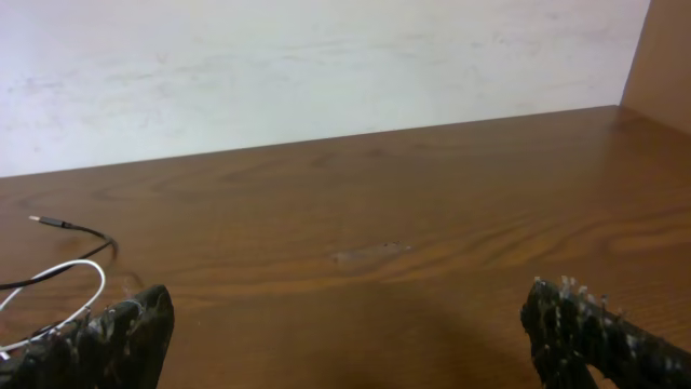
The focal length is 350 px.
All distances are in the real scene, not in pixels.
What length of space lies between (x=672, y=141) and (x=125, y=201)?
0.80 meters

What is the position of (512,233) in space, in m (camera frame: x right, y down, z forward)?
(0.179, 0.043, 0.368)

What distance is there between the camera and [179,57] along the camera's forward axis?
528mm

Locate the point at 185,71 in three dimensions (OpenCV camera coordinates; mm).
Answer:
(-243, -187, 538)

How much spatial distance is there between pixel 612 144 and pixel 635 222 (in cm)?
20.7

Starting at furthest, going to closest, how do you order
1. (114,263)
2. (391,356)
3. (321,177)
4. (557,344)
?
1. (321,177)
2. (114,263)
3. (391,356)
4. (557,344)

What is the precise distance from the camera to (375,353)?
266mm

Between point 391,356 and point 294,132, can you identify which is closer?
point 391,356

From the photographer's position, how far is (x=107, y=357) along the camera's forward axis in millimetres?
69

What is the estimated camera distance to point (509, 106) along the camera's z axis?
62.4 centimetres

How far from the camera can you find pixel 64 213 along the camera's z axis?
48.3 cm

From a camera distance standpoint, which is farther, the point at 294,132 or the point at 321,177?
the point at 294,132

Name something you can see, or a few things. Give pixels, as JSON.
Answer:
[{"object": "black cable", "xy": [70, 227]}]

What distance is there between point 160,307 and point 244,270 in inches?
11.00

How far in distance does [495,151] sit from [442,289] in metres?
0.29

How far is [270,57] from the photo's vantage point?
0.54 meters

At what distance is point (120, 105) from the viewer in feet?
1.82

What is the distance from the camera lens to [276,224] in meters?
0.42
